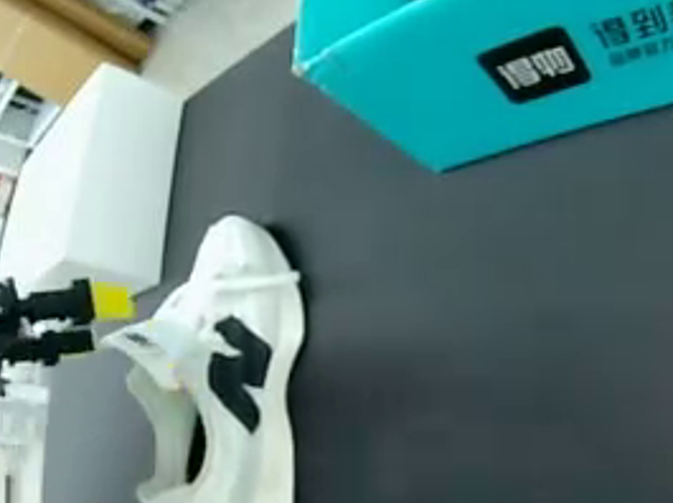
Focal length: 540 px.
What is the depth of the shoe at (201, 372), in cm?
46.9
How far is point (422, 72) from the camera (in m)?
0.28
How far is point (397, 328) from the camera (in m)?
0.40
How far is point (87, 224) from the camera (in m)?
0.62
